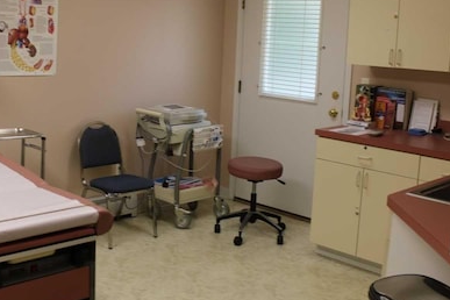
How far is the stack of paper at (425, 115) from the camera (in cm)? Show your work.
Edges: (423, 98), (423, 133)
Physical size: about 24.8 cm
Size in pixels = 133 - 98 = 35 px
Focal length: about 620 px
Distance from the camera = focal length * physical size / size in pixels = 620 * 24.8 / 35 = 439.3 cm
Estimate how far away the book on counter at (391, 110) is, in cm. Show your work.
Edges: (393, 87), (393, 129)
Physical size: about 30.2 cm
Size in pixels = 129 - 87 = 42 px
Distance from the camera = focal length * physical size / size in pixels = 620 * 30.2 / 42 = 445.8 cm
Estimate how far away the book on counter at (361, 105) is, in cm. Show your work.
Edges: (365, 83), (361, 125)
Physical size: about 30.7 cm
Size in pixels = sqrt((365 - 361)^2 + (125 - 83)^2) = 42 px
Distance from the camera = focal length * physical size / size in pixels = 620 * 30.7 / 42 = 453.2 cm
